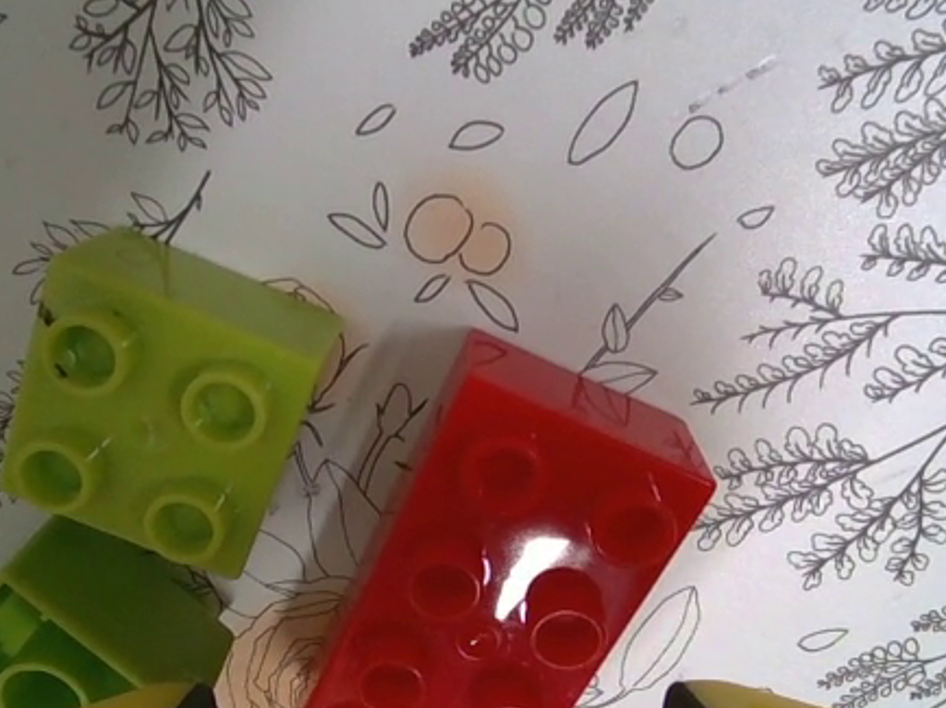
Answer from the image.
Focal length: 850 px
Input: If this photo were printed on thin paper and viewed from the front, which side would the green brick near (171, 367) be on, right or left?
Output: Left.
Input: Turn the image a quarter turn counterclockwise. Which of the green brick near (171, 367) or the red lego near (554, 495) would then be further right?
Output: The red lego.
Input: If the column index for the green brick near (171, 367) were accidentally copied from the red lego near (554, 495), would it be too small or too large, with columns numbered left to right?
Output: Too large.
